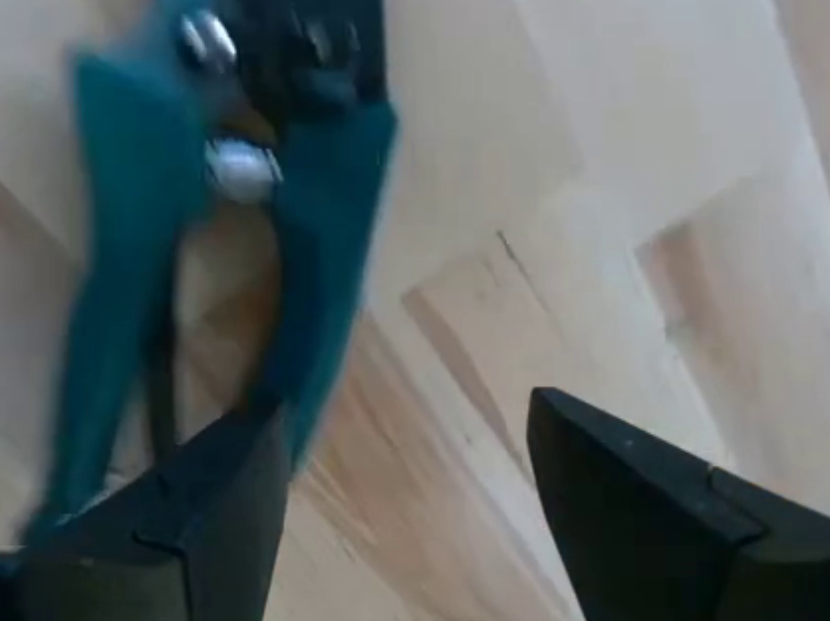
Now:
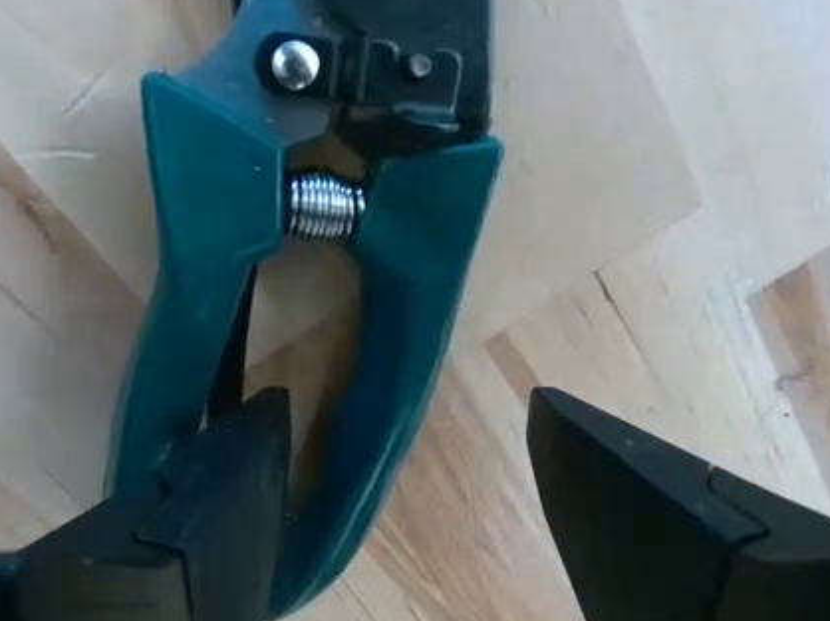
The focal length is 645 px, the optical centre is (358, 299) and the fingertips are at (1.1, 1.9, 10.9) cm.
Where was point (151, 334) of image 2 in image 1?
[87, 298]
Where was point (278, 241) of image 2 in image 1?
[200, 204]
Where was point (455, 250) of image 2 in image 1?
[363, 212]
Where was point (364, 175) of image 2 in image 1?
[276, 142]
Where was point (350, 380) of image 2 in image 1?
[274, 332]
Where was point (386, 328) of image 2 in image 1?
[303, 282]
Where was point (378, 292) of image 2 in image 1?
[295, 252]
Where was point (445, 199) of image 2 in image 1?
[349, 162]
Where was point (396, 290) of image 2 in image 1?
[309, 247]
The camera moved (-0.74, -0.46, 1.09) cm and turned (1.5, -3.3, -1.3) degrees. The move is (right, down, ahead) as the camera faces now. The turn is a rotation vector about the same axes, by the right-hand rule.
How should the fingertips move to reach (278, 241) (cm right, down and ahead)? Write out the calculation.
In image 1: (200, 204)
Lens distortion: small
Corrected for the turn = (200, 204) rotated by (-1.5, 3.3, 1.3) degrees = (241, 219)
Disparity in x = 241 − 278 = -37 px
Pixels from centre = 241 − 358 = -117 px
Depth = (focal length × move right − pixels from centre × move ahead) ÷ disparity = (645 × (-0.74) − (-117) × 1.09) ÷ (-37) = (-477.3 − (-127.53)) ÷ (-37) = -349.77 ÷ (-37) = 9.5 cm
Right of the camera = (x − centre x) × depth ÷ focal length = (278 − 358) × 9.5 ÷ 645 = -1.2 cm
Down from the camera = (y − centre y) × depth ÷ focal length = (241 − 299) × 9.5 ÷ 645 = -0.9 cm
From the fingertips = (right, down, depth) − fingertips = (-1.2, -0.9, 9.5) − (1.1, 1.9, 10.9) = (-2.3, -2.8, -1.4) cm
Would the fingertips close on that exact spot? no
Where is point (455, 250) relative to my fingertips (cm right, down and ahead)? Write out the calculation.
In image 1: (363, 212)
Lens distortion: small
Corrected for the turn = (363, 212) rotated by (-1.5, 3.3, 1.3) degrees = (402, 230)
Disparity in x = 402 − 455 = -53 px
Pixels from centre = 402 − 358 = 44 px
Depth = (focal length × move right − pixels from centre × move ahead) ÷ disparity = (645 × (-0.74) − 44 × 1.09) ÷ (-53) = (-477.3 − 47.96) ÷ (-53) = -525.26 ÷ (-53) = 9.9 cm
Right of the camera = (x − centre x) × depth ÷ focal length = (455 − 358) × 9.9 ÷ 645 = 1.5 cm
Down from the camera = (y − centre y) × depth ÷ focal length = (250 − 299) × 9.9 ÷ 645 = -0.8 cm
From the fingertips = (right, down, depth) − fingertips = (1.5, -0.8, 9.9) − (1.1, 1.9, 10.9) = (0.4, -2.7, -1.0) cm
Would the fingertips close on that exact spot? no
